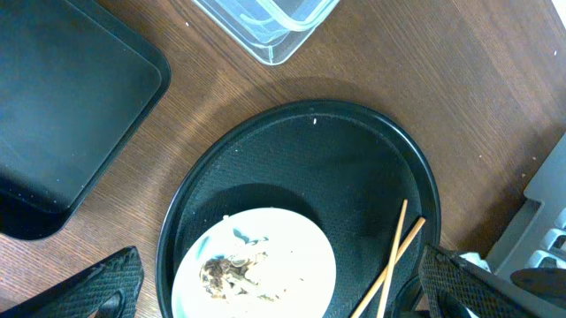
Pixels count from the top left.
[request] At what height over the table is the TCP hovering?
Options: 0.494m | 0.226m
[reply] 0.226m
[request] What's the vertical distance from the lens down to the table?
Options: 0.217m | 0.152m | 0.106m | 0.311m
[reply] 0.311m
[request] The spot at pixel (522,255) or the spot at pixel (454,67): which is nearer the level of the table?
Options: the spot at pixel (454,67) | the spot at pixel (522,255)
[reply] the spot at pixel (454,67)
